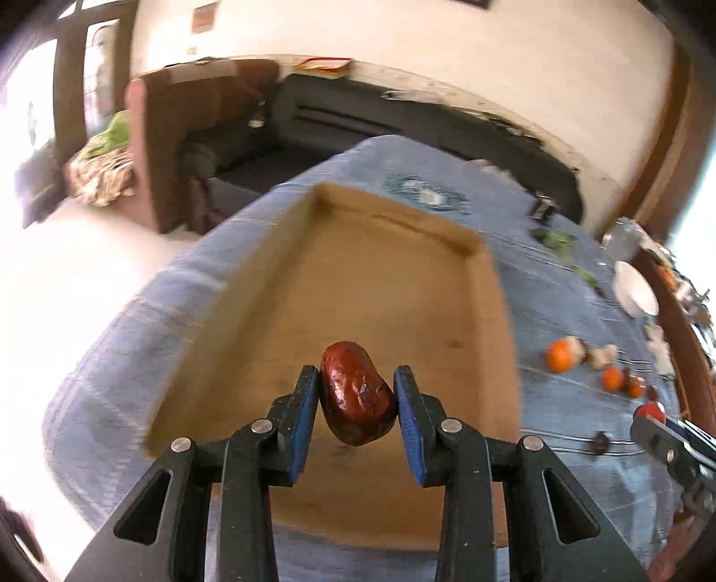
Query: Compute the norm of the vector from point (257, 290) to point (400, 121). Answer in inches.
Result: approximately 51.6 in
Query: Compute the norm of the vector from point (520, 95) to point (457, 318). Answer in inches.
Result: approximately 61.8 in
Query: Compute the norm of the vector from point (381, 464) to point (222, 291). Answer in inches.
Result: approximately 5.8 in
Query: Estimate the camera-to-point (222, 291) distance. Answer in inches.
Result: approximately 6.4 in
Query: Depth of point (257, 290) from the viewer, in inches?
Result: approximately 8.1 in
